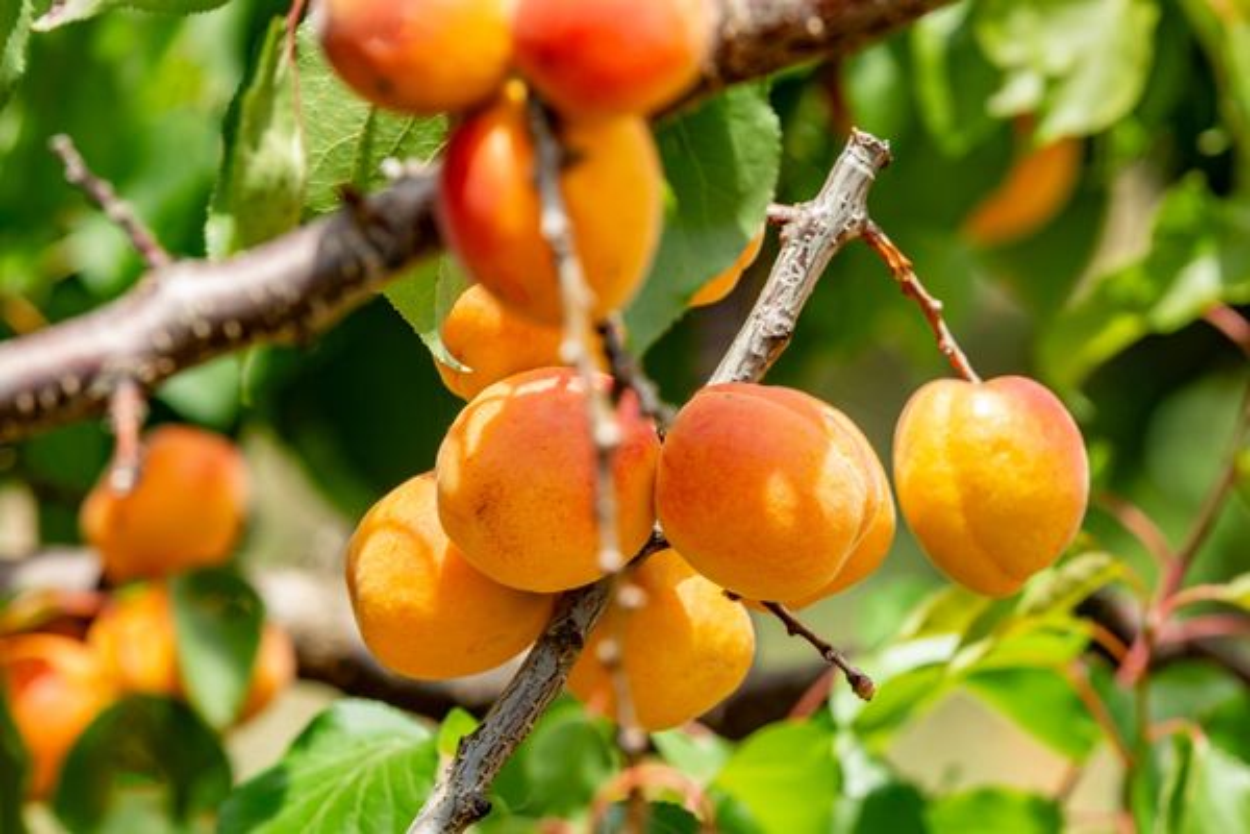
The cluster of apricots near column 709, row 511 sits 0.615 m from the camera.
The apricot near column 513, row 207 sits 0.498 m from the camera.
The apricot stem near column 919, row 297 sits 0.692 m from the camera.
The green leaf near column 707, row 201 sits 0.579 m from the camera.
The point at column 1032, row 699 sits 0.912 m from the camera.
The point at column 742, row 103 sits 0.583 m from the camera.
